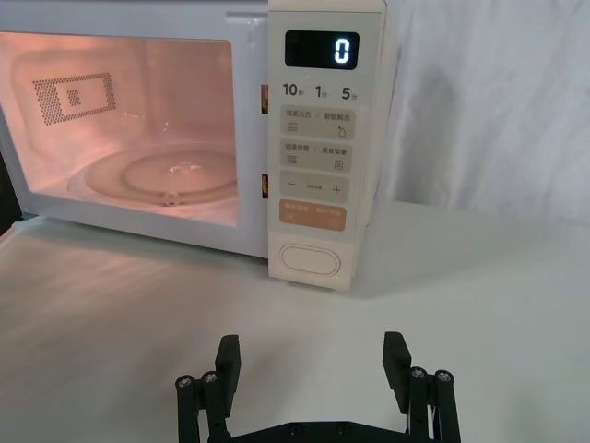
1. Which has the larger distance to the camera, the point at (x=582, y=318) or the point at (x=434, y=367)?
Measured from the camera, the farther of the point at (x=582, y=318) and the point at (x=434, y=367) is the point at (x=582, y=318).
2. If I'm looking through this camera, how far away is the table @ (x=461, y=305) (centimetres)?
In camera coordinates, the table @ (x=461, y=305) has a depth of 35.3 centimetres.
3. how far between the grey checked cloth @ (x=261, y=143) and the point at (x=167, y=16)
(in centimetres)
This image doesn't seem to have a grey checked cloth in it.
4. Which object, the point at (x=327, y=339) or the point at (x=302, y=54), has more distance to the camera?
Of the point at (x=327, y=339) and the point at (x=302, y=54), the one with the larger depth is the point at (x=327, y=339).
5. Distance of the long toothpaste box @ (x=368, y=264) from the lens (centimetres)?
I can't answer that: there isn't a long toothpaste box in the photo.
